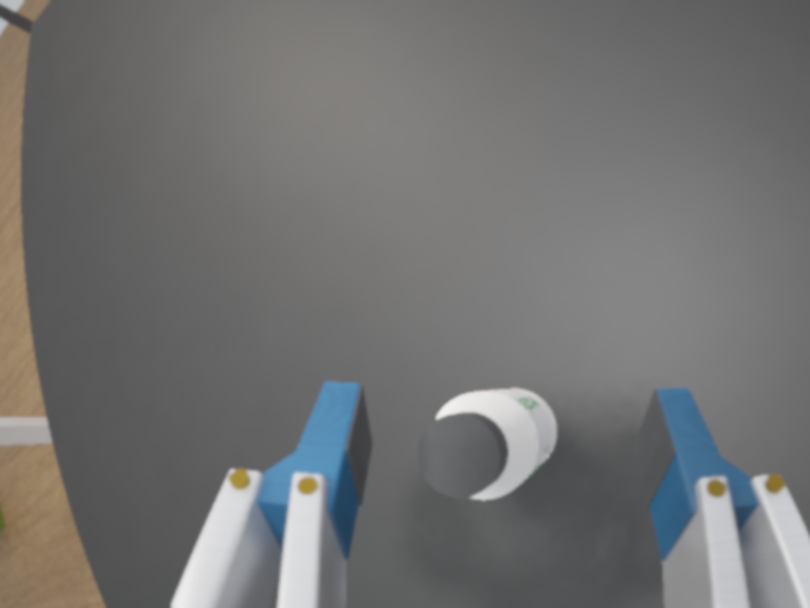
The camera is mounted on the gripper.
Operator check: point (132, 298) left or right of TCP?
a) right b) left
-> b)
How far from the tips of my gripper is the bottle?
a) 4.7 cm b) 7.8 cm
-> a)
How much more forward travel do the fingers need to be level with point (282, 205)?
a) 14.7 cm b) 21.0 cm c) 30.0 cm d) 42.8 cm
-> b)
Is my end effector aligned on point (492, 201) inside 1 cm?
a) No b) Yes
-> a)
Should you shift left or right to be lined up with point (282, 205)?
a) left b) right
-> a)
